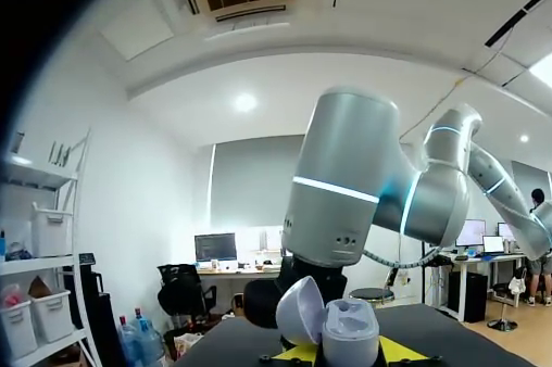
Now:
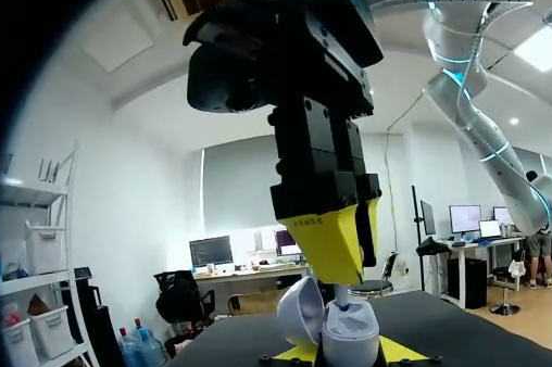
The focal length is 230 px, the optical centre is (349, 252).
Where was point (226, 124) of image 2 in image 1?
[241, 122]
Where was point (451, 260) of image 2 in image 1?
[453, 272]
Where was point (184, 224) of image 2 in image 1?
[190, 218]
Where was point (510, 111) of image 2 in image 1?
[521, 128]
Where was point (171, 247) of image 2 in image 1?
[175, 239]
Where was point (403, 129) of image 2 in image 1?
[414, 139]
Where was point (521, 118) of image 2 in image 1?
[531, 136]
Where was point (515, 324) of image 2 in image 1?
[511, 341]
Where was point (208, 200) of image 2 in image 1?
[215, 195]
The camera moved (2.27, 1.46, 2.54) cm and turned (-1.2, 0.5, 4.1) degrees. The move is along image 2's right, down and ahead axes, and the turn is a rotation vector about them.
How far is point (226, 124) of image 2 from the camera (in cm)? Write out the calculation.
Match in image 1: (241, 122)
Lens distortion: too large to triangulate
Depth ≈ 207.0 cm
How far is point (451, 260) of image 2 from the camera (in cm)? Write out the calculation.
Match in image 1: (453, 272)
Lens distortion: too large to triangulate
Depth ≈ 253.5 cm
